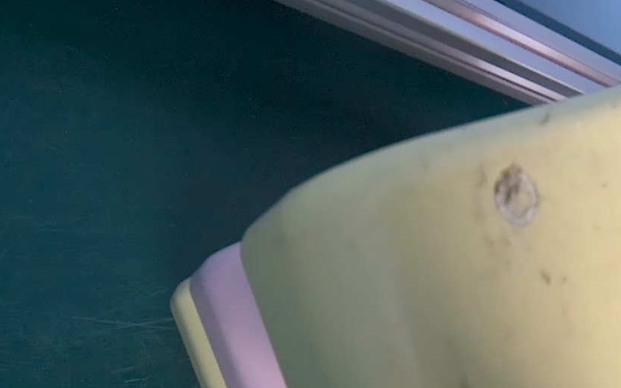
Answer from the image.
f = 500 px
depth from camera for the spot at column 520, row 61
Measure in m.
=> 0.285
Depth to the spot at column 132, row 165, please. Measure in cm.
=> 29.2
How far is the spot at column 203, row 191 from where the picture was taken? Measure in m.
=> 0.299
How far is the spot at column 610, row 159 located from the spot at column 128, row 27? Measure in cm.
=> 27.4
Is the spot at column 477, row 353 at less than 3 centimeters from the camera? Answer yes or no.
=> no
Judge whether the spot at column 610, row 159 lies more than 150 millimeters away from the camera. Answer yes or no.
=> no
